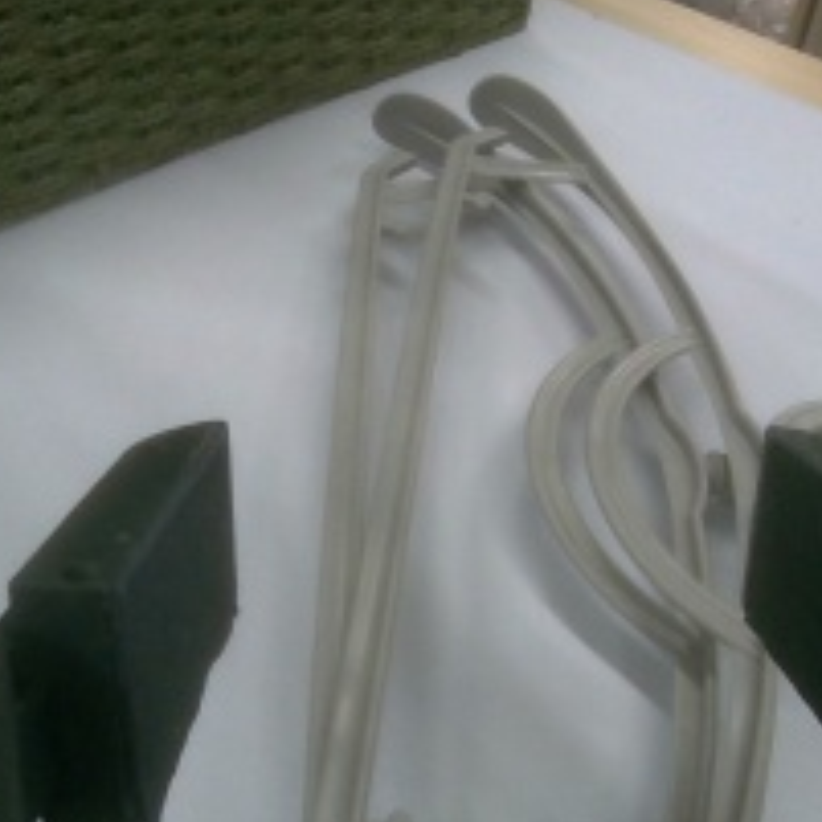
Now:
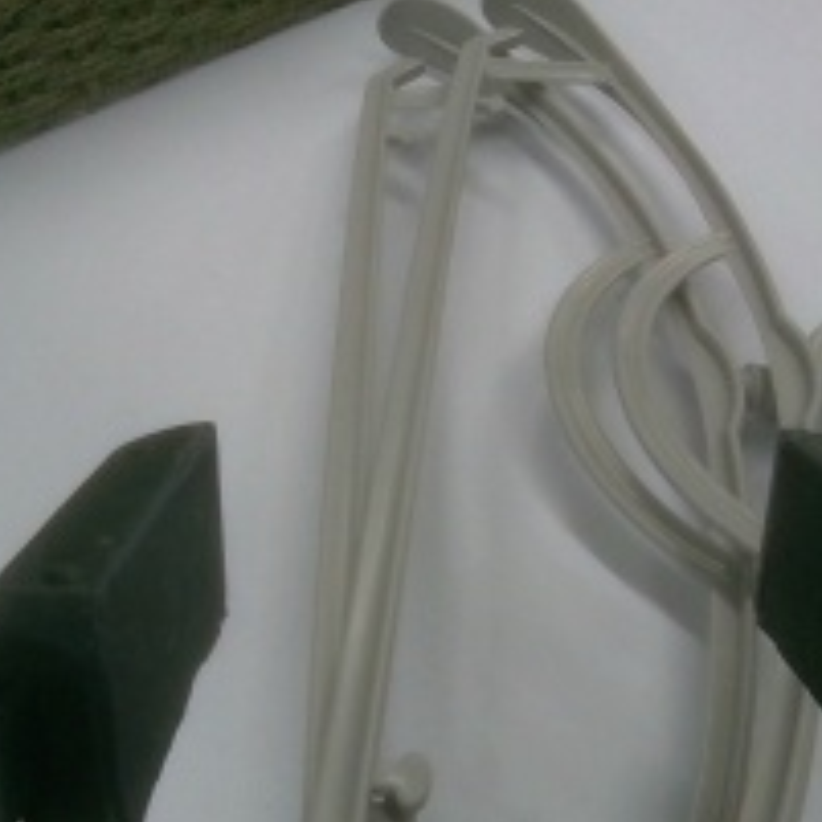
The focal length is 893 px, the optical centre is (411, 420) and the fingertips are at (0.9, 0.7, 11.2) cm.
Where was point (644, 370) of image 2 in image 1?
[614, 454]
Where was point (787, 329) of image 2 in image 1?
[744, 419]
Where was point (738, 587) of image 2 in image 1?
[700, 664]
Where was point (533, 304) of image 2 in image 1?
[515, 390]
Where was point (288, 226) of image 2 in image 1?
[286, 308]
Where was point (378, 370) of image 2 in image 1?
[369, 447]
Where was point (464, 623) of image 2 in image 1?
[446, 689]
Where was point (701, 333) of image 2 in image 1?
[668, 420]
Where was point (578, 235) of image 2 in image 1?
[557, 325]
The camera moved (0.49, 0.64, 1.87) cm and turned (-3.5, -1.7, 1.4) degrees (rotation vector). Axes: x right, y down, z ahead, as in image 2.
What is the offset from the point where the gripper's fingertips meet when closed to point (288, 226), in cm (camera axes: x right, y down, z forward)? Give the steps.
Match in image 1: (286, 308)
Lens distortion: small
Corrected for the turn = (286, 308) rotated by (3.5, 1.7, -1.4) degrees = (308, 255)
Parallax in y = 255 - 226 = 29 px
Pixels from centre = 255 - 420 = -165 px
Depth = (focal length * move down - pixels from centre * move ahead) / parallax = (893 * 0.64 - (-165) * 1.87) / 29 = (571.52 - (-308.55)) / 29 = 880.07 / 29 = 30.3 cm
Right of the camera = (x - centre x) * depth / focal length = (288 - 411) * 30.3 / 893 = -4.2 cm
Down from the camera = (y - centre y) * depth / focal length = (226 - 420) * 30.3 / 893 = -6.6 cm
From the fingertips = (right, down, depth) - fingertips = (-4.2, -6.6, 30.3) - (0.9, 0.7, 11.2) = (-5.1, -7.3, 19.1) cm
Would the fingertips close on that exact spot? no
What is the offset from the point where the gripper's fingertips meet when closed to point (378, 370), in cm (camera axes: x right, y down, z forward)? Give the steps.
Match in image 1: (369, 447)
Lens distortion: small
Corrected for the turn = (369, 447) rotated by (3.5, 1.7, -1.4) degrees = (396, 393)
Parallax in y = 393 - 370 = 23 px
Pixels from centre = 393 - 420 = -27 px
Depth = (focal length * move down - pixels from centre * move ahead) / parallax = (893 * 0.64 - (-27) * 1.87) / 23 = (571.52 - (-50.49)) / 23 = 622.01 / 23 = 27.0 cm
Right of the camera = (x - centre x) * depth / focal length = (378 - 411) * 27.0 / 893 = -1.0 cm
Down from the camera = (y - centre y) * depth / focal length = (370 - 420) * 27.0 / 893 = -1.5 cm
From the fingertips = (right, down, depth) - fingertips = (-1.0, -1.5, 27.0) - (0.9, 0.7, 11.2) = (-1.9, -2.2, 15.8) cm
Would the fingertips close on that exact spot? no
